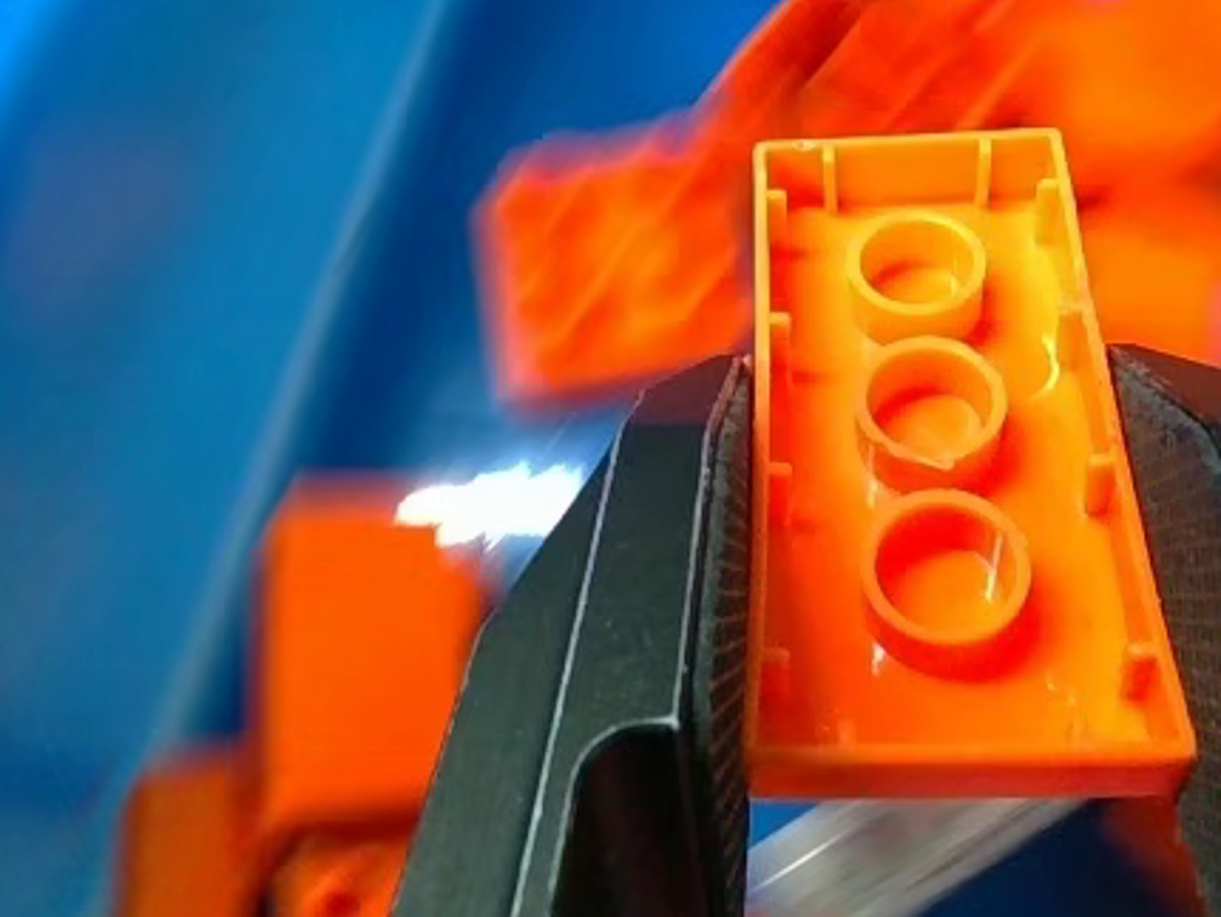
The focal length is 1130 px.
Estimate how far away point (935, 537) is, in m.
0.09
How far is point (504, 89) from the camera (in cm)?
16.5
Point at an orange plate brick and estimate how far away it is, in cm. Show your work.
Position in the image: (955, 611)
Edge pixels: (756, 466), (1126, 462)
Apparent span = √((1126 − 756)² + (466 − 462)²) = 370 px
Physical span ≈ 2.9 cm
Depth = focal length × physical span ÷ apparent span = 1130 × 2.9 ÷ 370 = 8.9 cm
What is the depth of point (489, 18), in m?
0.17
